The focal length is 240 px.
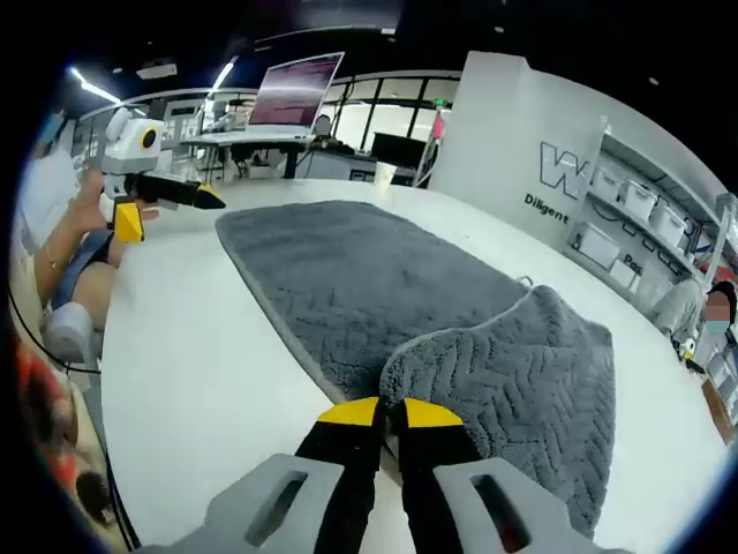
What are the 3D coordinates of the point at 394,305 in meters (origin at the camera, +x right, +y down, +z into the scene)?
(0.011, 0.015, 0.214)

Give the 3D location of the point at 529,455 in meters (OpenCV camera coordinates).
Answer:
(0.091, 0.103, 0.104)

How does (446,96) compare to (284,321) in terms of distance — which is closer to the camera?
(284,321)

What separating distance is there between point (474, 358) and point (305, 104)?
0.643 meters

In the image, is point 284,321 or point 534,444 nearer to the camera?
point 534,444

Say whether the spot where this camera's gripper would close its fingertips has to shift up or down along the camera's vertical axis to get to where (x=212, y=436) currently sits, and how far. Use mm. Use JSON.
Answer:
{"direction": "down", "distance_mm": 21}

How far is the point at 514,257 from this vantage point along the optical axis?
1.585 ft

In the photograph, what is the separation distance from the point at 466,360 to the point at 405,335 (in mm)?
50

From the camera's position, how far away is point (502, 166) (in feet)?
7.234

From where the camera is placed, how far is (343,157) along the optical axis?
6.680 ft

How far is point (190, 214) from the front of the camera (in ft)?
0.975

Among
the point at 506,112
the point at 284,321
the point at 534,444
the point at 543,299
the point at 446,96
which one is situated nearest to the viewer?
the point at 534,444

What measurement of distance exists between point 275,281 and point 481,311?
20.4 cm

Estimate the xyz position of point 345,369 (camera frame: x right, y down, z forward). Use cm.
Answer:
(-2.3, 5.0, 14.4)

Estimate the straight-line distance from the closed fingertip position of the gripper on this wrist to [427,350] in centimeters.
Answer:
4.4

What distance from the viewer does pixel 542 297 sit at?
0.289 metres

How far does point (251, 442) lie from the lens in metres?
0.093

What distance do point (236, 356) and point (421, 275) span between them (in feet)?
0.677

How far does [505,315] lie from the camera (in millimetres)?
241

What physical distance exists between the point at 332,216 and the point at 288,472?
0.361 meters

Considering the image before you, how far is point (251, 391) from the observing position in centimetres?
11.8

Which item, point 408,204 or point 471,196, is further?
point 471,196

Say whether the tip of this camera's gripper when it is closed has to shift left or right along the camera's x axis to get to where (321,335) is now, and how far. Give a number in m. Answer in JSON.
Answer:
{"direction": "left", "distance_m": 0.053}

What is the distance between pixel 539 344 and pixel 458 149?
9.371 feet

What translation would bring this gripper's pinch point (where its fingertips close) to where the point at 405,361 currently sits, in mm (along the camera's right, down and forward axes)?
(3, -9, 23)

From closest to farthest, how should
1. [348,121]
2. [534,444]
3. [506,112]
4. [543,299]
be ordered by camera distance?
1. [534,444]
2. [543,299]
3. [506,112]
4. [348,121]

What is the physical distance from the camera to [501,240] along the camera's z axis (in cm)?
59.0
